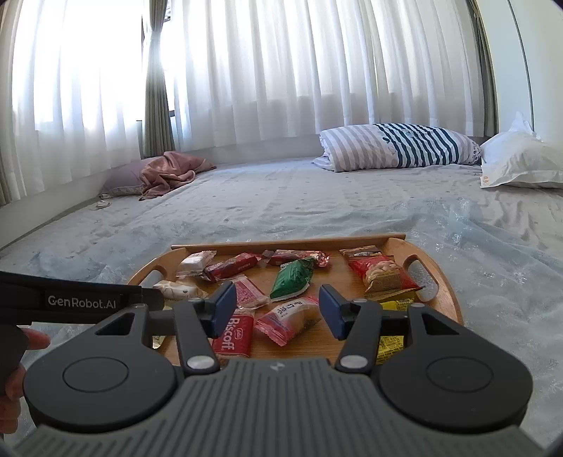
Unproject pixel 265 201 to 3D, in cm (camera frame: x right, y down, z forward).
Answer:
(-3.5, -5.9, 72.8)

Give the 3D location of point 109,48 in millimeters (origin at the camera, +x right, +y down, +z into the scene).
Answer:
(-977, -1007, 1024)

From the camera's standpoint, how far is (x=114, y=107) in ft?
3.807

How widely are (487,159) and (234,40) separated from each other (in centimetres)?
167.3

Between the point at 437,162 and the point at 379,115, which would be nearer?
the point at 437,162

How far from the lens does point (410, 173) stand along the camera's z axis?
99.5 cm

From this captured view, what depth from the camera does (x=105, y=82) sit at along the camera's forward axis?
3.482ft

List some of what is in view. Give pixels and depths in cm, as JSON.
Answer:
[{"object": "red Biscoff packet", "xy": [234, 334], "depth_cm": 22.3}, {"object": "pink packet", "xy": [289, 316], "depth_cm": 22.3}, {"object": "wooden tray", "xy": [447, 299], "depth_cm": 20.6}, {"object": "green packet", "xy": [294, 280], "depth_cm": 28.9}]

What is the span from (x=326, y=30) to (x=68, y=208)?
1781 millimetres

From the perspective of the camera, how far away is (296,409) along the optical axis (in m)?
0.042

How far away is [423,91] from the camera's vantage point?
4.514 feet

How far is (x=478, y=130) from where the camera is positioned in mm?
1360

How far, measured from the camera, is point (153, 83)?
140.6 cm

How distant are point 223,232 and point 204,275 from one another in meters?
0.180

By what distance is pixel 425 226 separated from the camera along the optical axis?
433 mm

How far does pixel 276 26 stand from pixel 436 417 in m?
1.857

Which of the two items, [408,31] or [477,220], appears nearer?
[477,220]

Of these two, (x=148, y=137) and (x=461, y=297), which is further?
(x=148, y=137)
